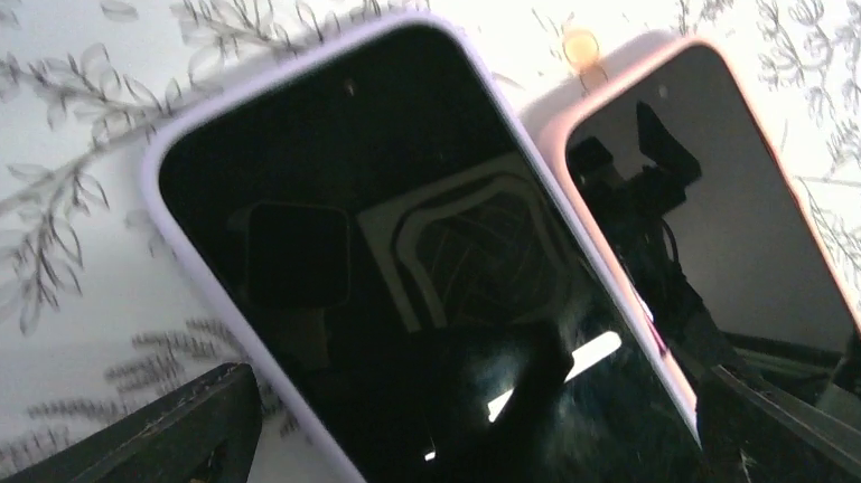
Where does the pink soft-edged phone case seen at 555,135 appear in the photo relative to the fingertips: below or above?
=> above
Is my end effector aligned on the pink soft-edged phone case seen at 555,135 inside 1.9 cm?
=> no
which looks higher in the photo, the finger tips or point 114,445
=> the finger tips
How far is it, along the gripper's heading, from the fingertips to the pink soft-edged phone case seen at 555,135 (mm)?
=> approx. 50 mm
